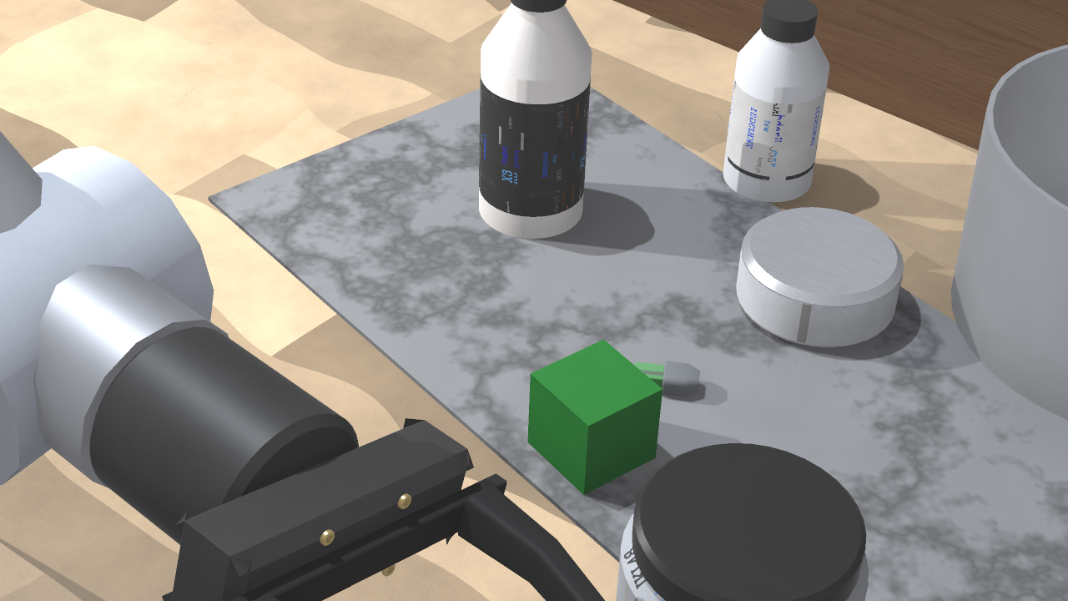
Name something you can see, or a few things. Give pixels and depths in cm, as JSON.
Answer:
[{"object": "block", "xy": [593, 416], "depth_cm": 77.9}, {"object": "can", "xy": [819, 277], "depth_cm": 88.0}]

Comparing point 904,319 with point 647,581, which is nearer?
point 647,581

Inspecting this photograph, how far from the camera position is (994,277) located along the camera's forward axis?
0.86 m

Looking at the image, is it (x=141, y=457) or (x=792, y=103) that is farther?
(x=792, y=103)

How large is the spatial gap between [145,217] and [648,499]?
7.96 inches

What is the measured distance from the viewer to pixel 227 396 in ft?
1.75

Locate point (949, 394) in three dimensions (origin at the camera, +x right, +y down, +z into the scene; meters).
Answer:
(0.210, 0.047, 0.865)

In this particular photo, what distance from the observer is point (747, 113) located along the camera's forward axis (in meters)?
0.97

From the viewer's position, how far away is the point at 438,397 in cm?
85.2

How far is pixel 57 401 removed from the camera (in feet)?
1.82

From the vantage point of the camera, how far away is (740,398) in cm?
85.8

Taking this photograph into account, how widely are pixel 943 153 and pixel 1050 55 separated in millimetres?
143

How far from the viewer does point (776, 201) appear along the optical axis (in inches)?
39.10

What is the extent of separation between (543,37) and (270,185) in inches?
7.82

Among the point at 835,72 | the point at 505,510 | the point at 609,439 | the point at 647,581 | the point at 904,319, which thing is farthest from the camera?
the point at 835,72

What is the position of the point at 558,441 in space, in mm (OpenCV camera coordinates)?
(12, 66, 803)

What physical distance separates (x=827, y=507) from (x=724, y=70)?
55.6 cm

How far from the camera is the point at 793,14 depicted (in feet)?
3.08
